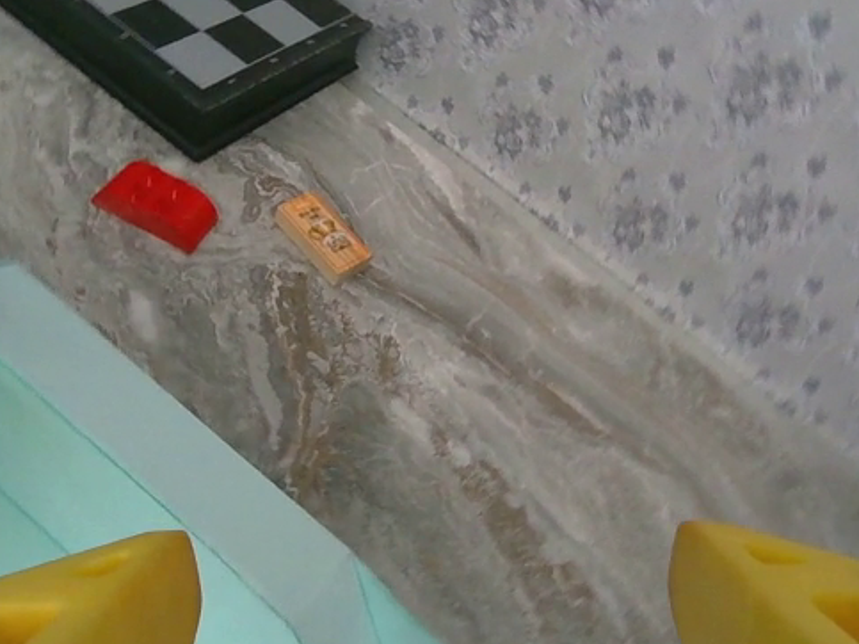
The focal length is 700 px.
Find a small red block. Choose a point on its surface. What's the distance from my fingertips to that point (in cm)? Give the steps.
Where the fingertips would meet: at (435, 561), depth: about 9.3 cm
Small red block: at (153, 200), depth: about 39.3 cm
Ahead = object depth - fingertip depth = 39.3 - 9.3 = 30.0 cm
Right of the fingertips: about -15.6 cm
Down from the fingertips: about -9.1 cm
Straight-line distance = sqrt(ahead^2 + right^2 + down^2) = sqrt(30.0^2 + (-15.6)^2 + (-9.1)^2) = 35.0 cm
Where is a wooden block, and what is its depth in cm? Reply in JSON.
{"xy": [308, 221], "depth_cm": 43.1}
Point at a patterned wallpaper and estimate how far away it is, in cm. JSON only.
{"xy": [722, 73], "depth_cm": 43.0}
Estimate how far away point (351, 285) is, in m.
0.432
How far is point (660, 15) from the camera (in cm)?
43.1
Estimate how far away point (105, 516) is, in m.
0.237
